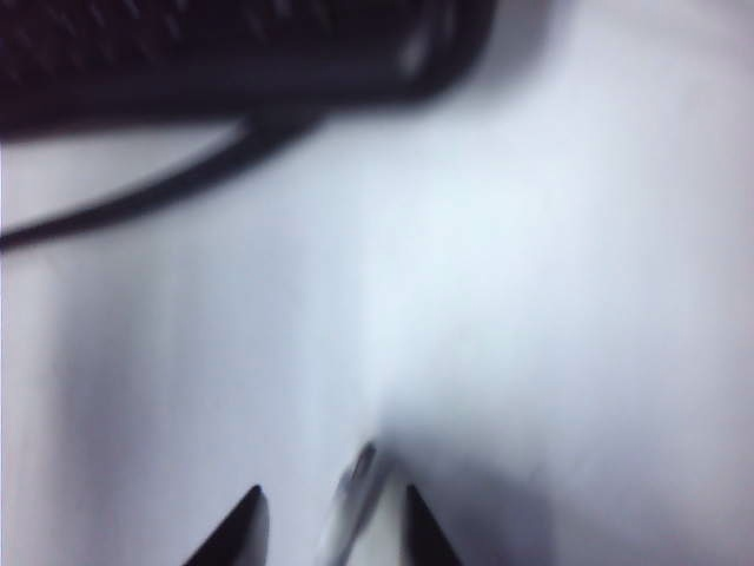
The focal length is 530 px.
Q1. Depth of the black keyboard at (79, 59) from the viewer? Round it.
A1. 16cm

Q2. From the wrist camera, does the black keyboard at (79, 59) show up left or right of the gripper?
A2. left

Q3. Should the arm shift up or down, in the image from its camera, to be aimed at the black keyboard at (79, 59)?
A3. up

